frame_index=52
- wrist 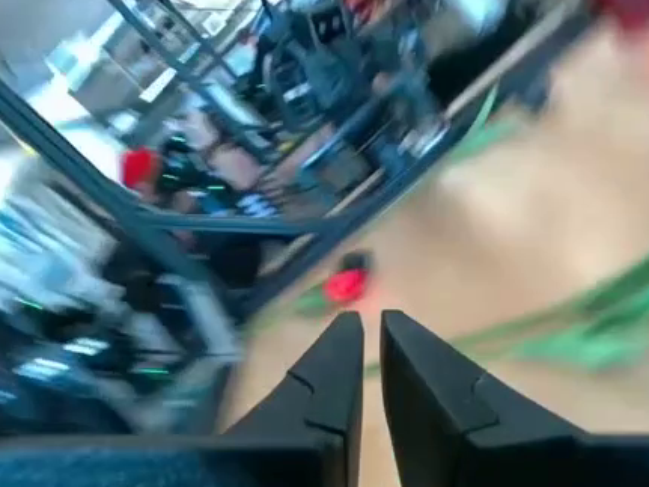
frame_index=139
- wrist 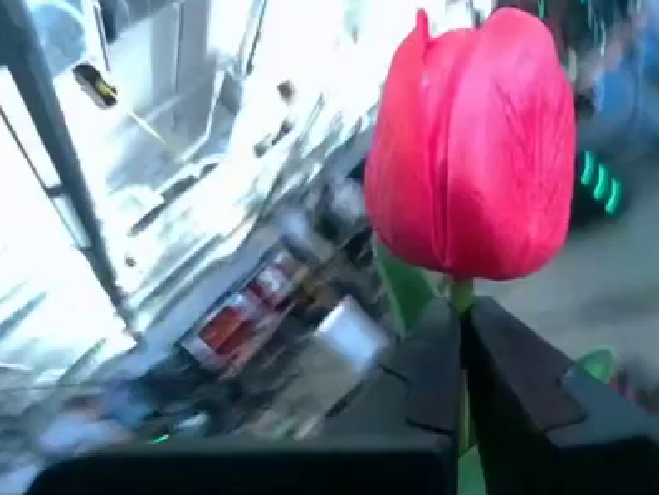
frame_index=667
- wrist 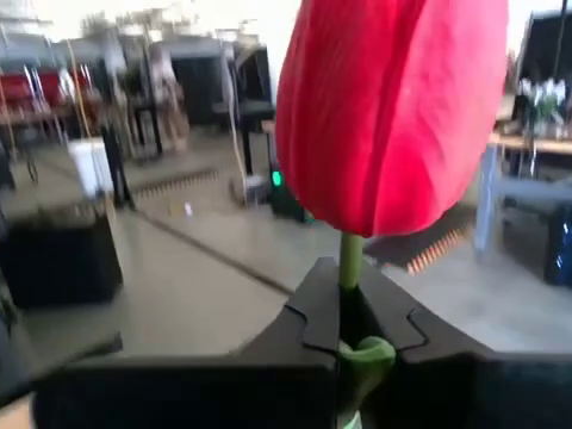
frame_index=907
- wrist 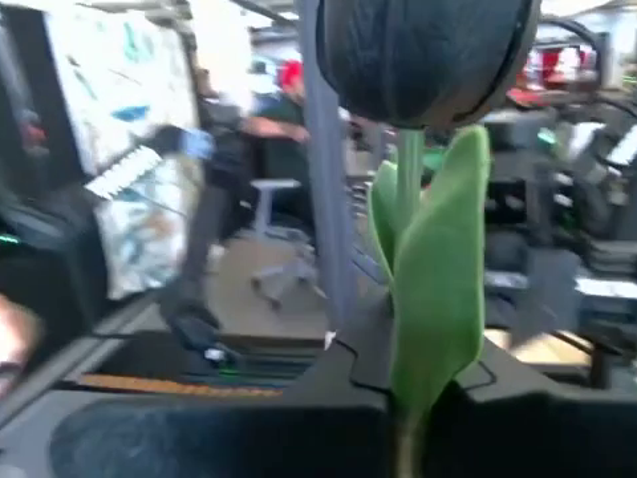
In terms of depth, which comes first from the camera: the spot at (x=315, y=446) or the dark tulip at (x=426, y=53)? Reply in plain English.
The spot at (x=315, y=446) is closest.
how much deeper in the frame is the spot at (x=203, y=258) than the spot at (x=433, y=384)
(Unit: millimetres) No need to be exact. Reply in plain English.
by 603 mm
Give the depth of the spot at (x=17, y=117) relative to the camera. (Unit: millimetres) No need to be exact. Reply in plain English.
Maybe 2122 mm.
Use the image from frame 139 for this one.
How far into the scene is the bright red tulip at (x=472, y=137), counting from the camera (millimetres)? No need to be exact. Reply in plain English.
Maybe 88 mm.
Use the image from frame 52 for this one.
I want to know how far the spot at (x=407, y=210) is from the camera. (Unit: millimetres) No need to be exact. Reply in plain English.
Approximately 654 mm.
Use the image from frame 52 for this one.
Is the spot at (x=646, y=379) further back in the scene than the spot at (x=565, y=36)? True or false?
False.
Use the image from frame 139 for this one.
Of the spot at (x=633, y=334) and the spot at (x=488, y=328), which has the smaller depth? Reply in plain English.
The spot at (x=488, y=328), it seems.
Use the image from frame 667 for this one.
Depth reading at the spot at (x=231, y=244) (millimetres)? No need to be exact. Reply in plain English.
Looks like 3282 mm.
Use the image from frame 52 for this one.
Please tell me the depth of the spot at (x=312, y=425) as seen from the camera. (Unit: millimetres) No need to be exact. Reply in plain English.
I'd say 58 mm.
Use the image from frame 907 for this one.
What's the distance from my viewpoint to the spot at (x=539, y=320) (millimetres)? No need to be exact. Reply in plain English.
The camera is 293 mm from the spot at (x=539, y=320).
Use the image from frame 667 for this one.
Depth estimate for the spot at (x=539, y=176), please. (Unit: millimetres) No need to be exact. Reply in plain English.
2417 mm from the camera.
